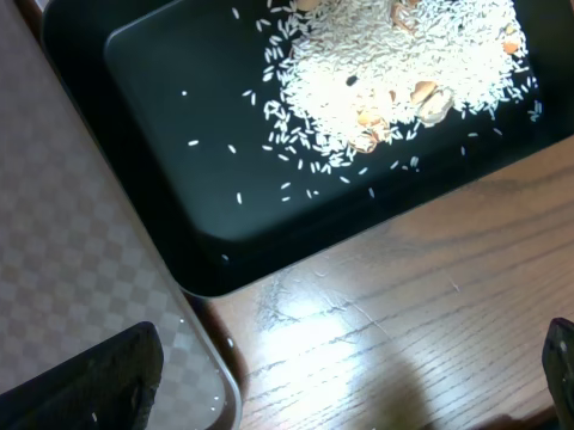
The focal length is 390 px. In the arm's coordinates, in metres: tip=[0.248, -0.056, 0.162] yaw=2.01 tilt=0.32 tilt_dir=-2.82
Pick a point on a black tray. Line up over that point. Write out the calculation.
Black tray: at (178, 48)
Spot straight below the gripper: (335, 241)
Offset right in the picture: about -0.101 m
Offset up in the picture: about 0.121 m
Picture right, in the arm's axes = (cos(yaw), sin(yaw)) = (cos(2.01), sin(2.01)) = (-0.425, 0.905)
Picture up, in the arm's axes = (-sin(yaw), cos(yaw)) = (-0.905, -0.425)
Move = offset right * picture right + offset up * picture up = -0.101 * (-0.425, 0.905) + 0.121 * (-0.905, -0.425) = (-0.067, -0.143) m
Goal = tip + move = (0.248, -0.056) + (-0.067, -0.143) = (0.181, -0.199) m
Distance to move = sqrt((-0.067)^2 + (-0.143)^2) = 0.158 m
Already lined up (within 0.02 m)? 0.158 >= 0.02, so no
